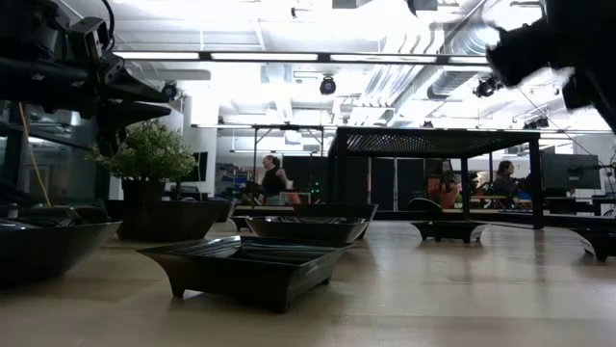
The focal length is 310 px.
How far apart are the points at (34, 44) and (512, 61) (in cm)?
55.9
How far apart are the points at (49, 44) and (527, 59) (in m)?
0.56
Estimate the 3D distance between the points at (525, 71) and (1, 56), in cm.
59.8
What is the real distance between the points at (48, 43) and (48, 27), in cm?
2.0
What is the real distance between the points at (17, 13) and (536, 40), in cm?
57.9
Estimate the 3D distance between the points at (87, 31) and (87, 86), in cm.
8.6
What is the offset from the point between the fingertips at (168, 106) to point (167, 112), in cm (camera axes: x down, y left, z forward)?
0.7, 0.3, 0.4
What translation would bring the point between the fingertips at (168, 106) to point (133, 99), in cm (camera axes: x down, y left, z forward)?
-0.2, 3.2, -3.0
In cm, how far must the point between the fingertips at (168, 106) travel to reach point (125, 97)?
5.3
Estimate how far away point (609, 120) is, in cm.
27.7
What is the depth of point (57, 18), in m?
0.41
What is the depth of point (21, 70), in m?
0.38
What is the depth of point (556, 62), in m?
0.32
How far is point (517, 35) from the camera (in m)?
0.29
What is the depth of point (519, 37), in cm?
29.0
